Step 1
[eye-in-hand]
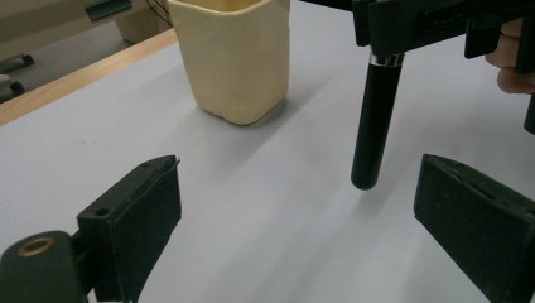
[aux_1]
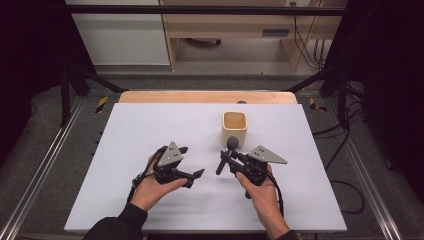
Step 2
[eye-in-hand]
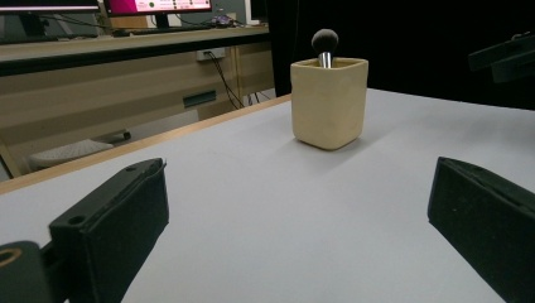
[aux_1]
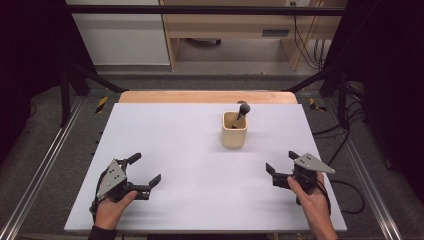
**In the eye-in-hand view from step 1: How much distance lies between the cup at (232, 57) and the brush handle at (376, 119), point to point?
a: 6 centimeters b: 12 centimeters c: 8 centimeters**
b

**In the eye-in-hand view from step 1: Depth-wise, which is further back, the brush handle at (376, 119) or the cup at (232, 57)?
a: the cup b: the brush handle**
a

